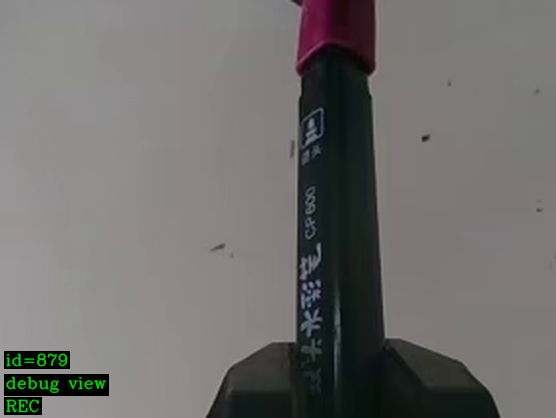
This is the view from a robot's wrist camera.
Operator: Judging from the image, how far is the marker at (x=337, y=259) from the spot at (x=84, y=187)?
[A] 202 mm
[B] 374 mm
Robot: A
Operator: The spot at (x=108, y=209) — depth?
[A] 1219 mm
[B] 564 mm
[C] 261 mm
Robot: C
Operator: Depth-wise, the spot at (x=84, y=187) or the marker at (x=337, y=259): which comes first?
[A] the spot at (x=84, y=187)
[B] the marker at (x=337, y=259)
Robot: B
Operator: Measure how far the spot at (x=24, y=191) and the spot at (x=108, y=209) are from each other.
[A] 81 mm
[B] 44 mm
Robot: A
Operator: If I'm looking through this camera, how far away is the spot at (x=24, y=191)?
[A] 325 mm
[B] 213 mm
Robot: A
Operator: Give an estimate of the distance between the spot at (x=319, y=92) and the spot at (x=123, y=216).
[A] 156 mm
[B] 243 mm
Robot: A
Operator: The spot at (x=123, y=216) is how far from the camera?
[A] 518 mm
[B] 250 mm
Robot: B
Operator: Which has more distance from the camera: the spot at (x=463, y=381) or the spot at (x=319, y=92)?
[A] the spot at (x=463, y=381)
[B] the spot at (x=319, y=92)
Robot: B
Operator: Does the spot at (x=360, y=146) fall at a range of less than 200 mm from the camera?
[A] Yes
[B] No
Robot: A
